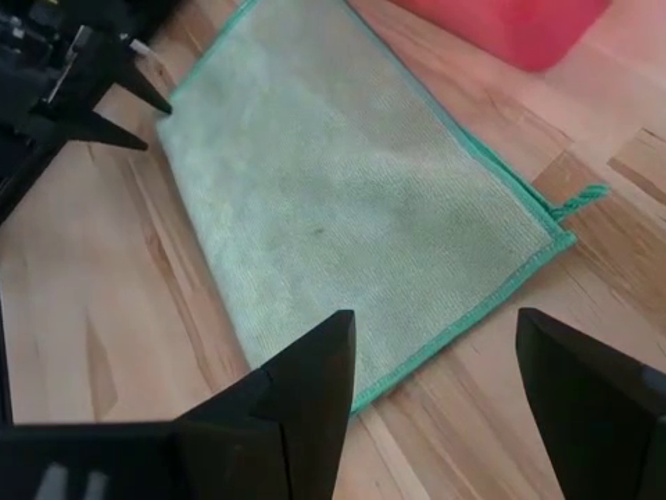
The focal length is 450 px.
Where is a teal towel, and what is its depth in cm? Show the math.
Position in the image: (364, 214)
Edges: (242, 347), (426, 93)
Apparent size = √((426 − 242)² + (347 − 93)²) = 314 px
Physical size ≈ 20.8 cm
Depth = focal length × physical size / apparent size = 450 × 20.8 / 314 = 29.8 cm
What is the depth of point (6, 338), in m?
0.459
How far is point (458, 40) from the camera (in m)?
0.291
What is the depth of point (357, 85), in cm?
32.4
